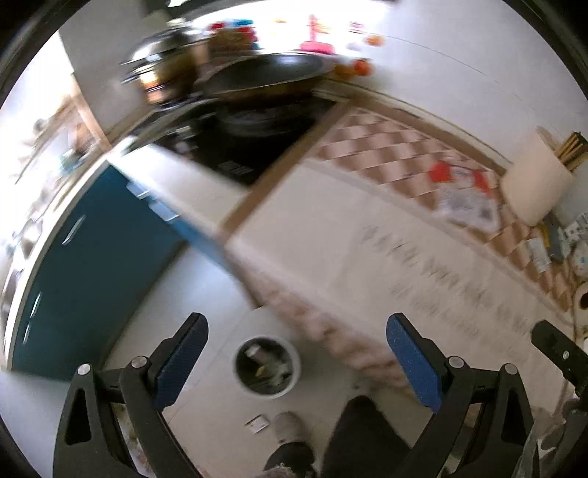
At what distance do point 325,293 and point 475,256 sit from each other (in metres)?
0.29

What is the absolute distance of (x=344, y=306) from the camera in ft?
1.00

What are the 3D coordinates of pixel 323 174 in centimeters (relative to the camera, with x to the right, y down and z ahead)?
(5.5, -14.7, 42.0)

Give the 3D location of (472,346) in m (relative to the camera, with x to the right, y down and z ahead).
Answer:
(0.278, 0.152, 0.250)

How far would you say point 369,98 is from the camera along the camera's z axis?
54.0 centimetres

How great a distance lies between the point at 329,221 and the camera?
0.37 m

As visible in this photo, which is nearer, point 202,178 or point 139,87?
point 202,178

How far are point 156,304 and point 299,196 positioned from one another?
1.15 metres

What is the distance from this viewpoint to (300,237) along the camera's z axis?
0.36 meters

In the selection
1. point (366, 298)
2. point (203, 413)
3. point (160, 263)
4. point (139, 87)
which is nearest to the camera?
point (366, 298)

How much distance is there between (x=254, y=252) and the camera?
14.02 inches

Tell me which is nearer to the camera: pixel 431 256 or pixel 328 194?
pixel 431 256

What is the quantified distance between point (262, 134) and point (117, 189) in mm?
692

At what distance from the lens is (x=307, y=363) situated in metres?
0.94

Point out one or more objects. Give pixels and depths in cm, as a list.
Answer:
- glossy white round plastic bin [268, 367]: 81.9 cm

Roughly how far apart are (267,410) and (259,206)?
933 millimetres

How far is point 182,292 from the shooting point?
1.13m

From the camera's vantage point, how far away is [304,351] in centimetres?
96.4
